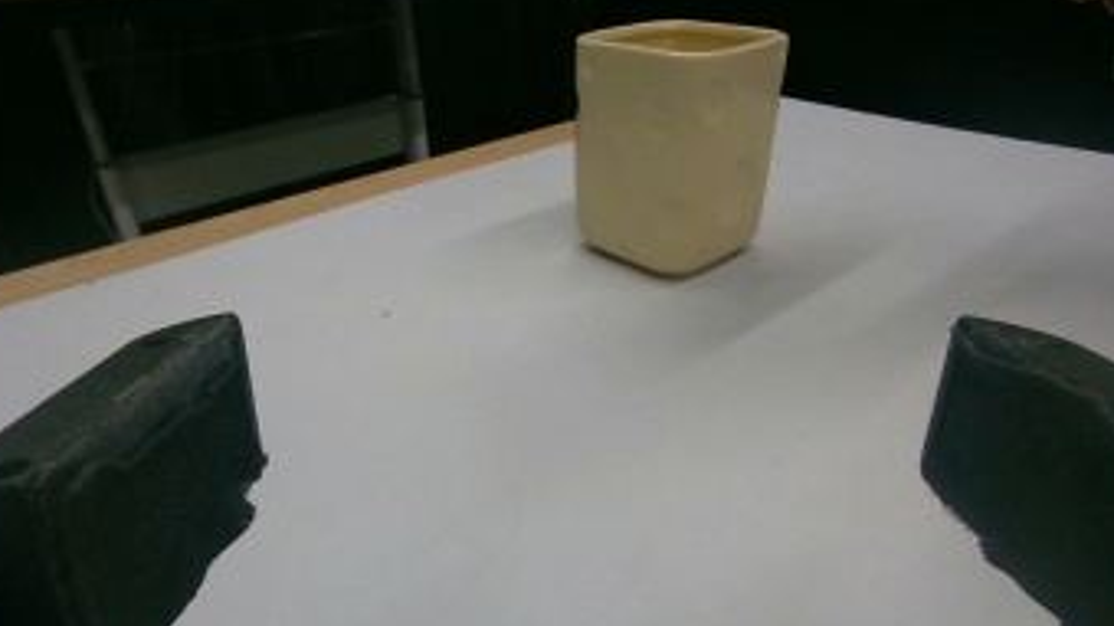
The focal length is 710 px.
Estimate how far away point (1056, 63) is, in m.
0.617
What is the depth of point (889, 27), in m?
0.745
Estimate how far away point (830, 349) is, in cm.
31.5
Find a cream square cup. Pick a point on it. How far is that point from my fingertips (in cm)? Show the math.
Where the fingertips would meet: pixel (603, 383), depth ~ 11.2 cm
Cream square cup: pixel (676, 80), depth ~ 31.2 cm
Ahead = object depth - fingertip depth = 31.2 - 11.2 = 20.0 cm
Right of the fingertips ~ 5.0 cm
Down from the fingertips ~ -13.0 cm
Straight-line distance = sqrt(ahead**2 + right**2 + down**2) = sqrt(20.0**2 + 5.0**2 + (-13.0)**2) = 24.4 cm
